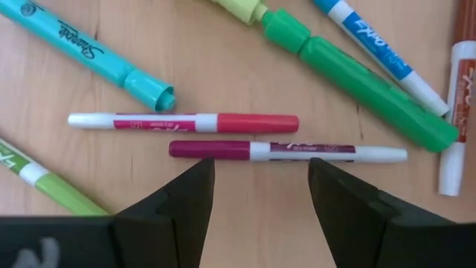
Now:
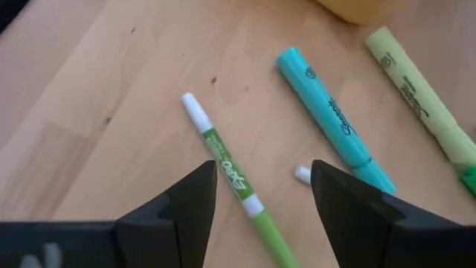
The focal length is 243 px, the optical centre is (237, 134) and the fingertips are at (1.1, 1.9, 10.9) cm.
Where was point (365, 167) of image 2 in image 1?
[126, 84]
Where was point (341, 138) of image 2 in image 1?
[89, 64]
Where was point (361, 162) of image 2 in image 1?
[120, 80]
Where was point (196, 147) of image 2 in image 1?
out of view
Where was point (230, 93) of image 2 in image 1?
out of view
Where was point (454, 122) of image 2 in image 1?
out of view
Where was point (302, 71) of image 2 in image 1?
[17, 12]
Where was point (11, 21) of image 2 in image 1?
out of view
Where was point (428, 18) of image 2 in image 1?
out of view
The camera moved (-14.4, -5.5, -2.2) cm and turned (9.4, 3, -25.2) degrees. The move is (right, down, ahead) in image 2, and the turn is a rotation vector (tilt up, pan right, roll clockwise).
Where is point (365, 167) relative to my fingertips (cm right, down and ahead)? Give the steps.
Match in image 1: (126, 84)
Lens distortion: small
Corrected for the turn = (126, 84) rotated by (-9.4, -3, 25.2) degrees = (138, 78)
Disparity in x = 138 − 365 = -227 px
Pixels from centre = 138 − 237 = -99 px
Depth = (focal length × move right − pixels from centre × move ahead) ÷ disparity = (243 × (-14.4) − (-99) × (-2.2)) ÷ (-227) = (-3499.2 − 217.8) ÷ (-227) = -3717 ÷ (-227) = 16.4 cm
Right of the camera = (x − centre x) × depth ÷ focal length = (365 − 237) × 16.4 ÷ 243 = 8.6 cm
Down from the camera = (y − centre y) × depth ÷ focal length = (167 − 134) × 16.4 ÷ 243 = 2.2 cm
Offset = (right, down, depth) − fingertips = (8.6, 2.2, 16.4) − (1.1, 1.9, 10.9) = (7.5, 0.3, 5.5) cm
Would closing now pinch that exact spot? no
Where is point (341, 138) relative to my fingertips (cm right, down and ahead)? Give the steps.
Match in image 1: (89, 64)
Lens distortion: small
Corrected for the turn = (89, 64) rotated by (-9.4, -3, 25.2) degrees = (115, 46)
Disparity in x = 115 − 341 = -226 px
Pixels from centre = 115 − 237 = -122 px
Depth = (focal length × move right − pixels from centre × move ahead) ÷ disparity = (243 × (-14.4) − (-122) × (-2.2)) ÷ (-226) = (-3499.2 − 268.4) ÷ (-226) = -3767.6 ÷ (-226) = 16.7 cm
Right of the camera = (x − centre x) × depth ÷ focal length = (341 − 237) × 16.7 ÷ 243 = 7.1 cm
Down from the camera = (y − centre y) × depth ÷ focal length = (138 − 134) × 16.7 ÷ 243 = 0.3 cm
Offset = (right, down, depth) − fingertips = (7.1, 0.3, 16.7) − (1.1, 1.9, 10.9) = (6.0, -1.6, 5.8) cm
Would closing now pinch that exact spot? no
